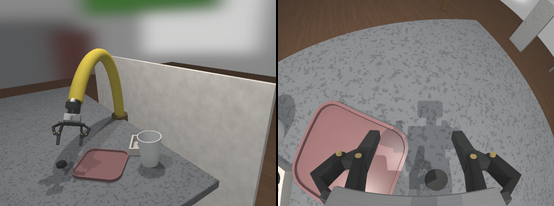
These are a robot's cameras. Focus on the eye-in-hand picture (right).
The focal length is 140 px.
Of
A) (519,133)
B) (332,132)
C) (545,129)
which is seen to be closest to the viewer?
(332,132)

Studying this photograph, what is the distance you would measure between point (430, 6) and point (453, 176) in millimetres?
2006

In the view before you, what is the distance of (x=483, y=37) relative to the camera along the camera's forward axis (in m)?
0.40

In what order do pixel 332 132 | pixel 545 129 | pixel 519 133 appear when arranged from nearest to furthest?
pixel 332 132 < pixel 519 133 < pixel 545 129

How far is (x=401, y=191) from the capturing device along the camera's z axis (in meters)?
0.19

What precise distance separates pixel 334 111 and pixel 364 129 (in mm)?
66

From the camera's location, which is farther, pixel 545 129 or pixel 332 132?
pixel 545 129

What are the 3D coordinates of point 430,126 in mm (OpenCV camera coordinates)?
(26, 41, 240)

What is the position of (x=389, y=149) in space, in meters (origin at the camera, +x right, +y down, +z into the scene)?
(-0.042, 0.075, 0.208)

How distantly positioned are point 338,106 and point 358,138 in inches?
2.69

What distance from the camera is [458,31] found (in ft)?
1.26

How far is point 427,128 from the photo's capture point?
0.24 m

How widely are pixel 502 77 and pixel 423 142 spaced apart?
295 millimetres

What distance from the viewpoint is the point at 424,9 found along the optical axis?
4.909ft

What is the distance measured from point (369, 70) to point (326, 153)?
0.18 m

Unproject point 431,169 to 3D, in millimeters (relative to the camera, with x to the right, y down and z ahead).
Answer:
(26, 110, 209)

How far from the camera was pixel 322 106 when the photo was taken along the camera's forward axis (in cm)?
20.5

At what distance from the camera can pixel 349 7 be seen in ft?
4.25

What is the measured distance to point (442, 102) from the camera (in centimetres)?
26.5

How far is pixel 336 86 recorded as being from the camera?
0.24 metres

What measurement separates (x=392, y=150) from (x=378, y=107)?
0.08 meters

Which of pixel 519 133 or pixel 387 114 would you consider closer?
pixel 387 114

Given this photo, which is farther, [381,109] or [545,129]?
[545,129]
